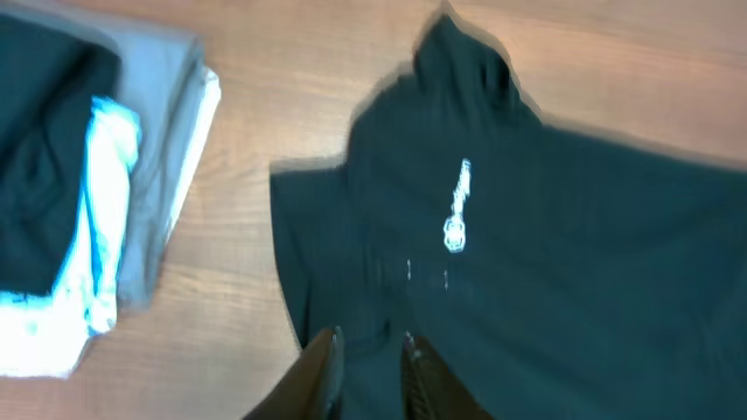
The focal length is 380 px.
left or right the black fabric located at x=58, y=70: Left.
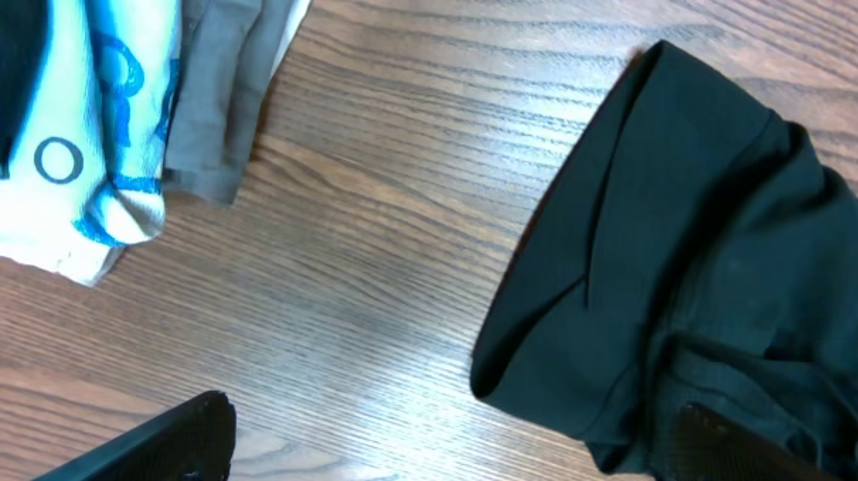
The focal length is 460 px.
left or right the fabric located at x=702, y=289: Right.
